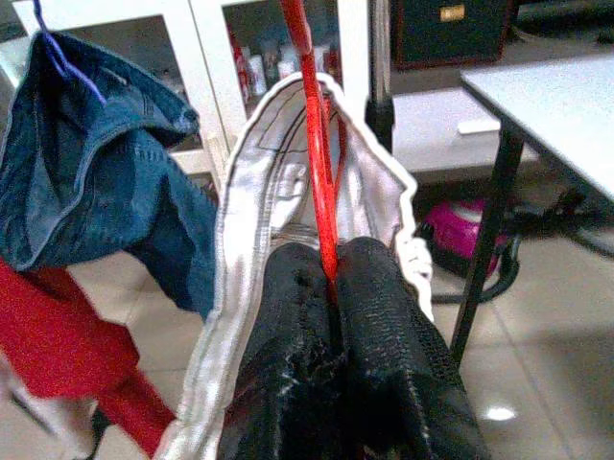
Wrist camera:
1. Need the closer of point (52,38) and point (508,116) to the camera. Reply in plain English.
Of point (52,38) and point (508,116), the lower depth value goes to point (52,38).
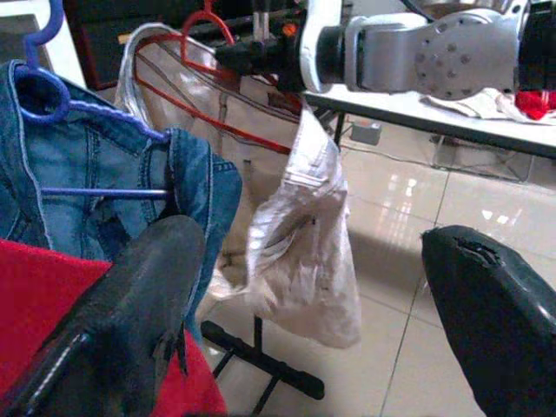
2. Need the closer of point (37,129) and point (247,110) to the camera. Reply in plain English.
Of point (37,129) and point (247,110), the lower depth value goes to point (37,129).
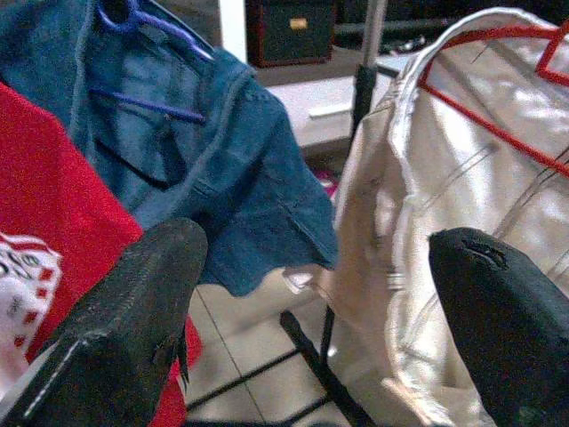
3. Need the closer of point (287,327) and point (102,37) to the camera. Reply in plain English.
Of point (287,327) and point (102,37), the lower depth value goes to point (102,37).
